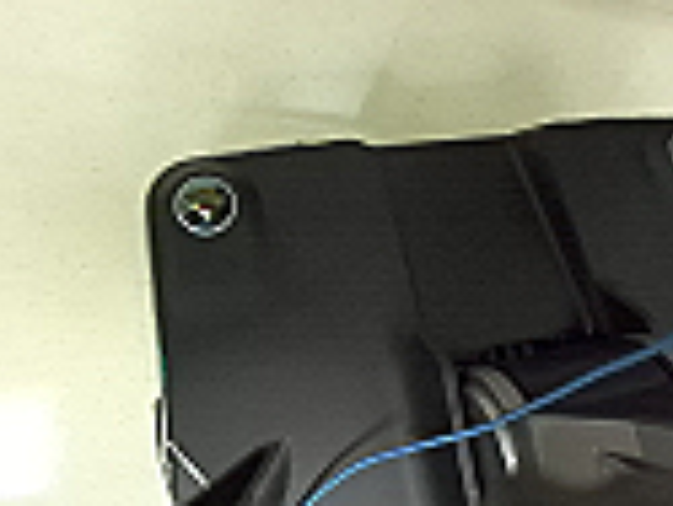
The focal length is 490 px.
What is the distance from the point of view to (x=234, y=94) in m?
0.791

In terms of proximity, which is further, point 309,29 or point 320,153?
point 309,29

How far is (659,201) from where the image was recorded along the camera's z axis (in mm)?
520

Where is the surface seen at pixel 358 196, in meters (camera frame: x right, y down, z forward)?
(0.021, -0.054, 0.466)

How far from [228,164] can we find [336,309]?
0.552 ft

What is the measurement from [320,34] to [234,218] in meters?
0.507

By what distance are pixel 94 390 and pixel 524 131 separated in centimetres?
63.2

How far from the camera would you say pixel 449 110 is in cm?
84.5

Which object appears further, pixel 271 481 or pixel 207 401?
pixel 207 401

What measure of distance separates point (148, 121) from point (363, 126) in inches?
13.25

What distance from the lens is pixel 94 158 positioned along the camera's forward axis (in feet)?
2.382

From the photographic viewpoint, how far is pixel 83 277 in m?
0.690

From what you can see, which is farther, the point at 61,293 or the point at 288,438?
the point at 61,293

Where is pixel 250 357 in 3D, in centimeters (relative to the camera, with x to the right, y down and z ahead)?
(-7.2, 8.9, 41.6)

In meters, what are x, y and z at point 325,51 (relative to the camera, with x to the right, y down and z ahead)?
(-0.017, -0.337, 0.816)

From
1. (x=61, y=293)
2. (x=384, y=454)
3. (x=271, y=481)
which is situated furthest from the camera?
(x=61, y=293)

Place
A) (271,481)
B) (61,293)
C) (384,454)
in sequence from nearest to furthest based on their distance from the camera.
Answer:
(271,481), (384,454), (61,293)

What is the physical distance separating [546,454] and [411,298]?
6.67 inches

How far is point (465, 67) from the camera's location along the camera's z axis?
0.861m

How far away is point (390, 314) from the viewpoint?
43.2cm

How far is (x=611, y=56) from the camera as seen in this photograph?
901 mm

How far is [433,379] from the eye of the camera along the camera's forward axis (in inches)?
16.24

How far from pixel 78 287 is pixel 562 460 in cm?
63.2
